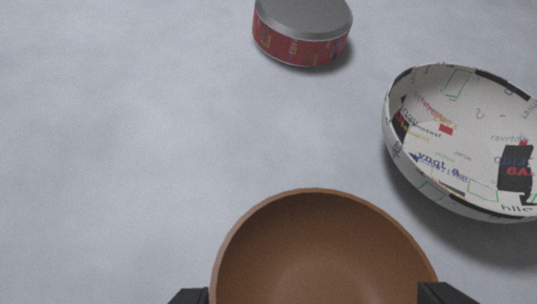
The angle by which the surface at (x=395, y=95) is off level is 64°.
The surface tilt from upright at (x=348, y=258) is 62°.
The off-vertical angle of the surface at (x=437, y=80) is 24°.
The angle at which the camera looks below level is 53°.
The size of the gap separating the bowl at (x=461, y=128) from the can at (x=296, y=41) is 6.1 centimetres.
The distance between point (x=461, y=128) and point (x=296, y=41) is 14.9 centimetres.
